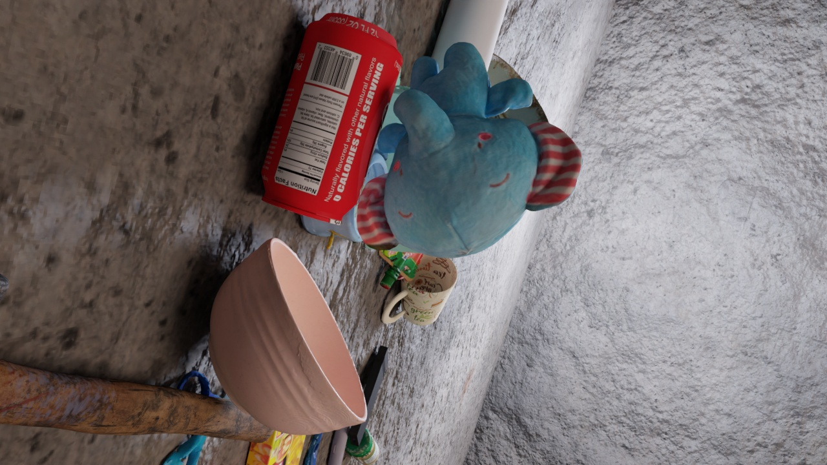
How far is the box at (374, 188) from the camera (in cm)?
63.2
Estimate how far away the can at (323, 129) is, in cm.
44.1
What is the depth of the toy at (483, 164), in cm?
45.4
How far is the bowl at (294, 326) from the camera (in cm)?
43.9
